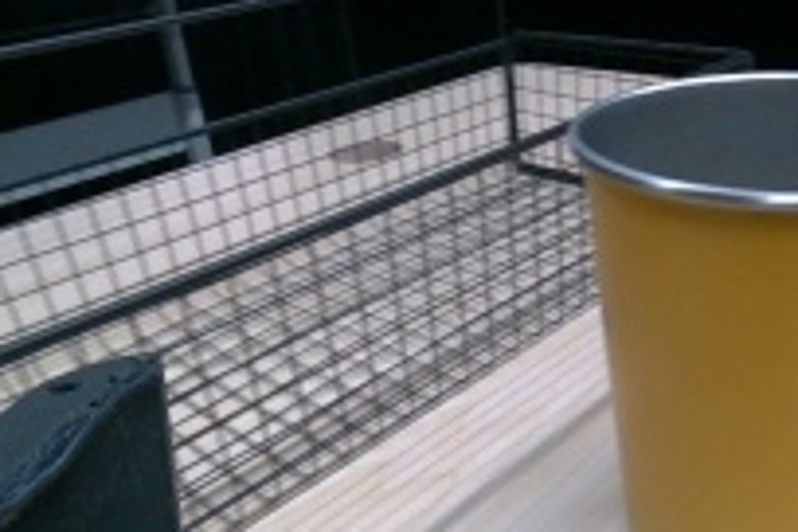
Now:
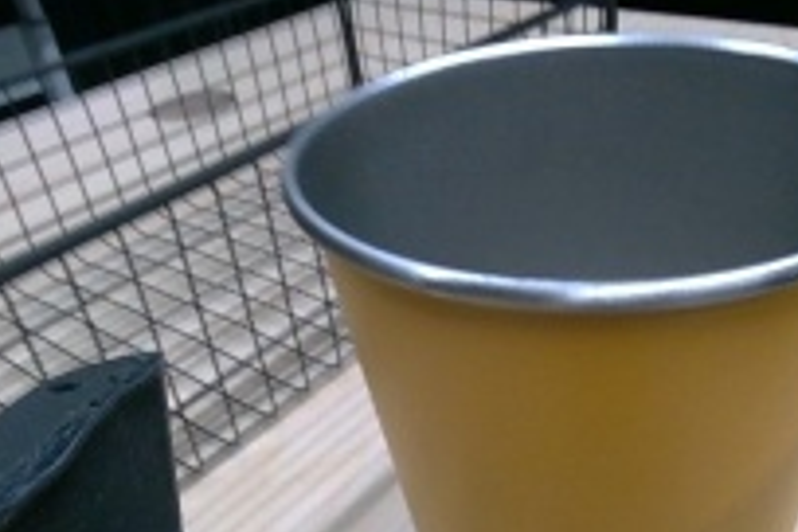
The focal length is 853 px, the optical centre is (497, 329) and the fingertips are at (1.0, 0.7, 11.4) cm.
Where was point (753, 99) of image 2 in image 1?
out of view
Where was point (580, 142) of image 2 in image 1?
[747, 149]
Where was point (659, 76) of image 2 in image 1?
out of view
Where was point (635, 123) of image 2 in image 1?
[791, 135]
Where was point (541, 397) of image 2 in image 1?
[736, 276]
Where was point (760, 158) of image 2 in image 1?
out of view
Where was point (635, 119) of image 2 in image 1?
[791, 132]
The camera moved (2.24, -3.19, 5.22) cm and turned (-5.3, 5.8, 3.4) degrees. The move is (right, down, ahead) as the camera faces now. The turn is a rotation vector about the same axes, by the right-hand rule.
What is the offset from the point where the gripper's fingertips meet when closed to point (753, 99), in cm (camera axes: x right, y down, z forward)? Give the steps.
Match in image 1: out of view, so can't triangulate
Estimated depth ≈ 14.2 cm
Right of the camera = (x - centre x) · depth / focal length = (753 - 497) · 14.2 / 853 = 4.3 cm
Down from the camera = (y - centre y) · depth / focal length = (99 - 329) · 14.2 / 853 = -3.8 cm
From the fingertips = (right, down, depth) - fingertips = (4.3, -3.8, 14.2) - (1.0, 0.7, 11.4) = (3.3, -4.5, 2.8) cm
Is that point where the fingertips would close? no
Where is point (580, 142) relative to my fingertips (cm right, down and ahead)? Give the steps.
Match in image 1: (747, 149)
Lens distortion: small
With the camera's turn undone = (747, 149) rotated by (5.3, -5.8, -3.4) degrees = (647, 58)
Disparity in y = 58 - 142 = -84 px
Pixels from centre = 58 - 329 = -271 px
Depth = (focal length · move down - pixels from centre · move ahead) / disparity = (853 · (-3.19) - (-271) · 5.22) / (-84) = (-2721.07 - (-1414.62)) / (-84) = -1306.45 / (-84) = 15.6 cm
Right of the camera = (x - centre x) · depth / focal length = (580 - 497) · 15.6 / 853 = 1.5 cm
Down from the camera = (y - centre y) · depth / focal length = (142 - 329) · 15.6 / 853 = -3.4 cm
From the fingertips = (right, down, depth) - fingertips = (1.5, -3.4, 15.6) - (1.0, 0.7, 11.4) = (0.5, -4.1, 4.2) cm
Is that point where the fingertips would close? no
